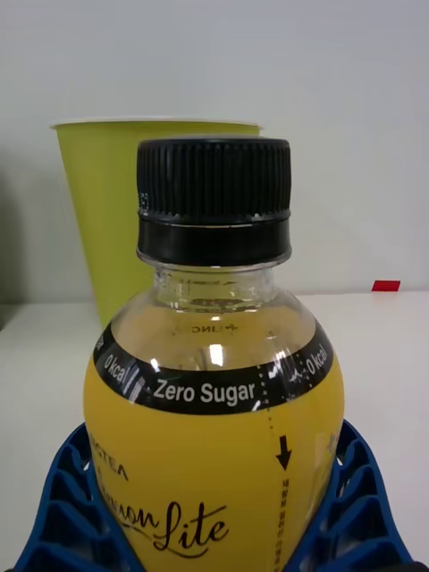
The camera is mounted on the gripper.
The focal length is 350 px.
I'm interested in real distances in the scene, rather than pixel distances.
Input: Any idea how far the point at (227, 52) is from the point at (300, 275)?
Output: 0.306 metres.
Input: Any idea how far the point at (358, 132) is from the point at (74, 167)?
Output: 0.357 metres.
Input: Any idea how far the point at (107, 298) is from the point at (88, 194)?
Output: 0.104 metres.
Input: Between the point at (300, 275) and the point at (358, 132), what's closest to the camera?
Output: The point at (358, 132).
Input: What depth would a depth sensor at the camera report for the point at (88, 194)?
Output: 0.303 metres.
